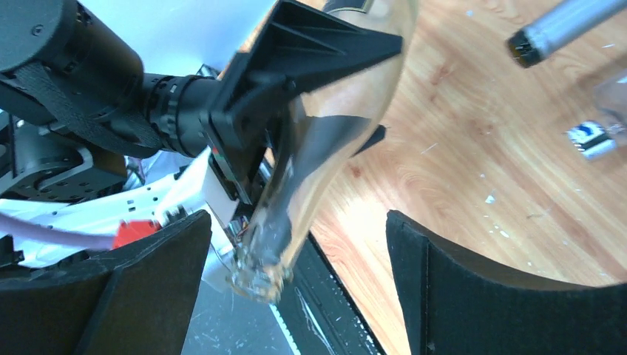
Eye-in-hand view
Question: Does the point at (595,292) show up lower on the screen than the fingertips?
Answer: yes

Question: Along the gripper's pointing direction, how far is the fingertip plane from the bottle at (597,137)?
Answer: 11.0 cm

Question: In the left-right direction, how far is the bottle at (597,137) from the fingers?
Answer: right by 24.1 cm

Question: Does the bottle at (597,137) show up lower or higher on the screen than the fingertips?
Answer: higher

